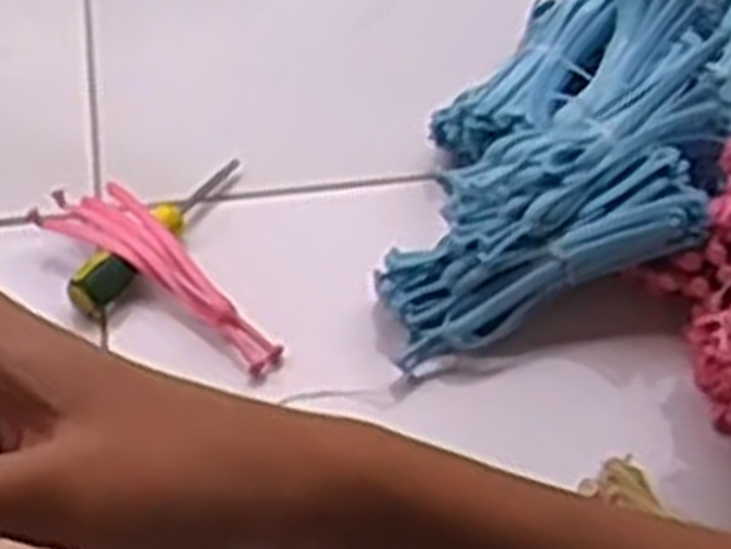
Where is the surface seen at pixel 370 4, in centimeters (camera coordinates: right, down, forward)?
(0.5, -23.0, 119.7)

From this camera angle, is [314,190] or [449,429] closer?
[449,429]

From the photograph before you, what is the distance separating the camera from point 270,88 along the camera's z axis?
4.148 ft

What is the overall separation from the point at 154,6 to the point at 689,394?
0.604 metres

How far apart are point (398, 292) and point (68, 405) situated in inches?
23.84

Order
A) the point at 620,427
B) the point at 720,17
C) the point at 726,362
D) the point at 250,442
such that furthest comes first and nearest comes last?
the point at 720,17
the point at 620,427
the point at 726,362
the point at 250,442

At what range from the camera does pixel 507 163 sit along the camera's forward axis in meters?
0.877

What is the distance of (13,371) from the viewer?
0.925 feet

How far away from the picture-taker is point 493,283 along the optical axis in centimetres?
86.5

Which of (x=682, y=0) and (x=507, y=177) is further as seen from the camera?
(x=682, y=0)

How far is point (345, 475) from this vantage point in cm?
30.3

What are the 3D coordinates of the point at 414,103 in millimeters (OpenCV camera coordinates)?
(44, -153, 1251)

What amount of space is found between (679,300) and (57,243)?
40.1cm

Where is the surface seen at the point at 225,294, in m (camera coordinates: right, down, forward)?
(-0.089, 0.013, 0.887)

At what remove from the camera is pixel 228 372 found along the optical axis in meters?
0.872

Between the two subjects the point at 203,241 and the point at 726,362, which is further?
the point at 203,241

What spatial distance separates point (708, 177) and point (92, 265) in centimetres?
39.3

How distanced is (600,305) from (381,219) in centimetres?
15.6

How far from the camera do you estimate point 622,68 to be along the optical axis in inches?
36.71

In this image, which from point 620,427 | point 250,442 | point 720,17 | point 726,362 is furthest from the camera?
point 720,17

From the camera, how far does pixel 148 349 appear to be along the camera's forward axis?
2.899 ft

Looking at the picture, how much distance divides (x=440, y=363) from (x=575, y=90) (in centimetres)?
21.5

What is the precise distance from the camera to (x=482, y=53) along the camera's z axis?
120.0cm
